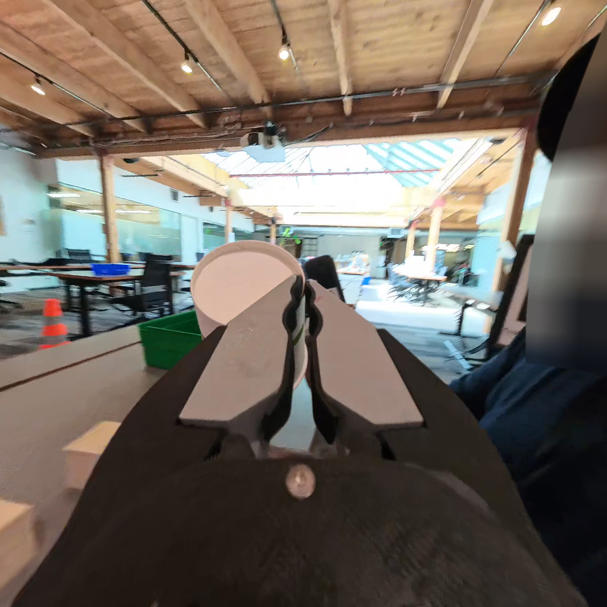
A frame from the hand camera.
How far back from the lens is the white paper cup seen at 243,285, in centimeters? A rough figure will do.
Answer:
14
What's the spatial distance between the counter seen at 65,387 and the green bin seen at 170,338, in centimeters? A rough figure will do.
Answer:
20
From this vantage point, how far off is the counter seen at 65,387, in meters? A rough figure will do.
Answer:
0.50
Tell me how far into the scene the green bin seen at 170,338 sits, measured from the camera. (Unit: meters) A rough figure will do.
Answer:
0.56
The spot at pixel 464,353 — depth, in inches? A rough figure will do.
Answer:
110
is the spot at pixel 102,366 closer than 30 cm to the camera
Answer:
No
